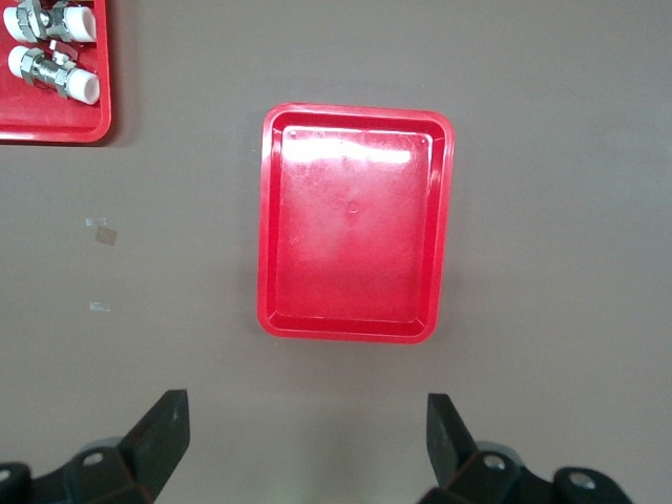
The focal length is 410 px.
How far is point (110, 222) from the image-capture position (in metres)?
0.61

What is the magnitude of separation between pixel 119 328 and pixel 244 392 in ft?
0.72

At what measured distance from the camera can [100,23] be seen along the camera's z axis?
0.54 metres

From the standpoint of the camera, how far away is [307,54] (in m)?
0.57

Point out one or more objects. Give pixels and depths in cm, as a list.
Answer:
- plain red tray (354,223): 60.4 cm

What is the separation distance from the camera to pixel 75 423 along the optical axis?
2.155 feet

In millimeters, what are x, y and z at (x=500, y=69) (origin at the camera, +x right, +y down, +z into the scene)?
(229, -261, 572)

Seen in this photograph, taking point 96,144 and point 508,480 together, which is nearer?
point 508,480

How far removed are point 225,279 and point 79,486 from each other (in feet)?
1.76

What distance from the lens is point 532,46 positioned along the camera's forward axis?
56.7cm

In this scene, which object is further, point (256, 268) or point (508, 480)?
point (256, 268)

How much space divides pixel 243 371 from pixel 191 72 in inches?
17.81

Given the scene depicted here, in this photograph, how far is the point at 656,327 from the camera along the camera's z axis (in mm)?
628

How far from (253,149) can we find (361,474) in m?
0.55

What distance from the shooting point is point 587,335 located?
24.82 inches

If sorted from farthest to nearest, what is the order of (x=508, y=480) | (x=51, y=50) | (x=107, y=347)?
(x=107, y=347), (x=51, y=50), (x=508, y=480)

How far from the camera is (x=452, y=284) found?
619 mm

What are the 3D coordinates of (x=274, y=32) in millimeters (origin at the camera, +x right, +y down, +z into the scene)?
(-90, -311, 566)
